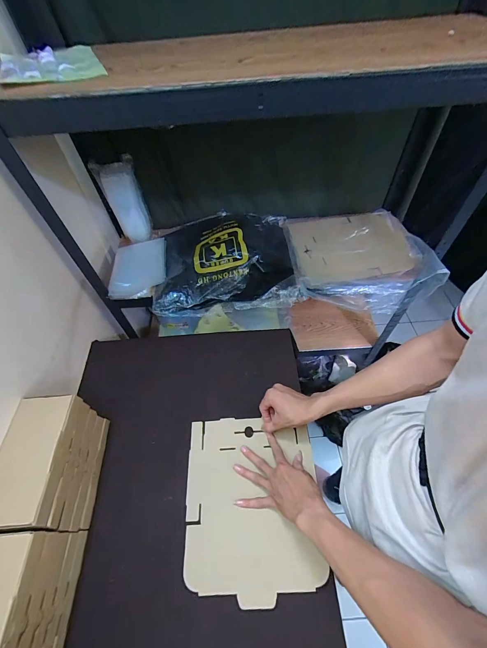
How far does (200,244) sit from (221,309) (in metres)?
0.213

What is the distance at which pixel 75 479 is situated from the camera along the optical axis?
1.676ft

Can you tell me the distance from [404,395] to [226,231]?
2.021 ft

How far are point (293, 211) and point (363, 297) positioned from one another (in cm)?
38.2

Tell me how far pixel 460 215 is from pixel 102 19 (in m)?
0.848

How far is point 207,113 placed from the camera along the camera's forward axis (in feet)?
1.445

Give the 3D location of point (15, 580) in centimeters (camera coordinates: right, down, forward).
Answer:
(-34.9, 39.2, 43.3)

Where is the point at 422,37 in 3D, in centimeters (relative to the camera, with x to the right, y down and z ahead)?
(32.6, -52.4, 51.7)

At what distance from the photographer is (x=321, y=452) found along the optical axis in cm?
133.8

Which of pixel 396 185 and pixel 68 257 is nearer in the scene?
pixel 68 257

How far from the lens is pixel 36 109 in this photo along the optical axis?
1.461ft

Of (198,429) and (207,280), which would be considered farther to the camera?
(207,280)

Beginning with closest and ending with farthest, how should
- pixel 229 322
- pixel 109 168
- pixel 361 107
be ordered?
pixel 361 107 < pixel 109 168 < pixel 229 322

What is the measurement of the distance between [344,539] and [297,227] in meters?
0.788

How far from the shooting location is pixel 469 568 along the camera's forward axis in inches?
10.26

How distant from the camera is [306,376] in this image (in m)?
1.363

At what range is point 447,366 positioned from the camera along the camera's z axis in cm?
40.1

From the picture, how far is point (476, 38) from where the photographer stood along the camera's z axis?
49.4 centimetres

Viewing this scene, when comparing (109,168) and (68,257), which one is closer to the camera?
(68,257)

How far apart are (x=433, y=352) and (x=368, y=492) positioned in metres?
0.224

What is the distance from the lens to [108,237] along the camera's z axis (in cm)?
92.8

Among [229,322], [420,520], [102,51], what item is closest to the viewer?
[420,520]

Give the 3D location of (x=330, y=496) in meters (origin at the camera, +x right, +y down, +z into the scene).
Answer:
(0.361, 0.716, 1.175)
